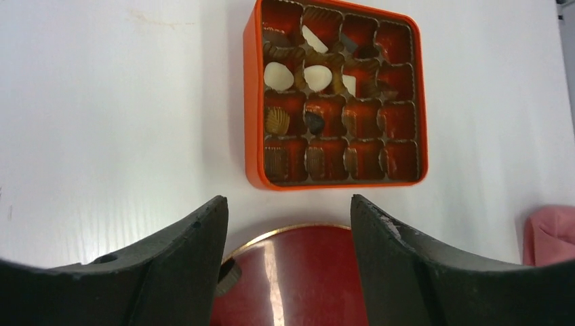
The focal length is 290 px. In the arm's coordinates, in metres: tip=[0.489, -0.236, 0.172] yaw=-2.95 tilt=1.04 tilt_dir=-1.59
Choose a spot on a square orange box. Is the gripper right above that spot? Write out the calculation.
Square orange box: pixel (336, 129)
Spot straight below the gripper: (238, 200)
Offset right in the picture ≈ 0.090 m
Offset up in the picture ≈ 0.069 m
Picture right, in the arm's axes = (cos(yaw), sin(yaw)) = (cos(-2.95), sin(-2.95)) = (-0.982, -0.190)
Picture up, in the arm's axes = (-sin(yaw), cos(yaw)) = (0.190, -0.982)
Move = offset right × picture right + offset up × picture up = 0.090 × (-0.982, -0.190) + 0.069 × (0.190, -0.982) = (-0.075, -0.085) m
Goal = tip + move = (0.489, -0.236) + (-0.075, -0.085) = (0.414, -0.321) m
Length of the move = √((-0.075)² + (-0.085)²) = 0.113 m
Lined up (within 0.02 m)? 0.113 ≥ 0.02, so no
